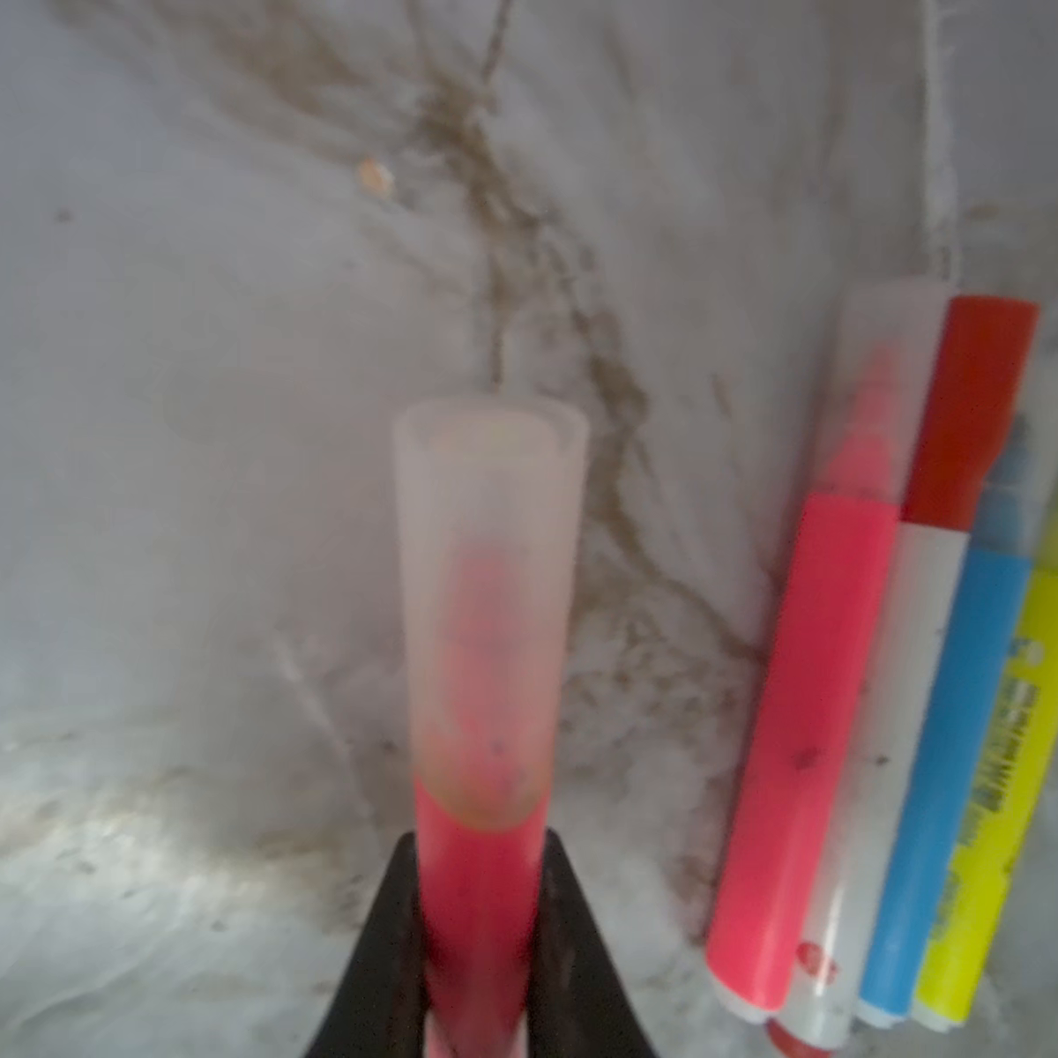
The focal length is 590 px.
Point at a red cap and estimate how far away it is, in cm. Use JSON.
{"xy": [974, 413], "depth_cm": 10.4}
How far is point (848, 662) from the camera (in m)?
0.107
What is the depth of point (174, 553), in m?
0.088
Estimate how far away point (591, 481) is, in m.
0.103
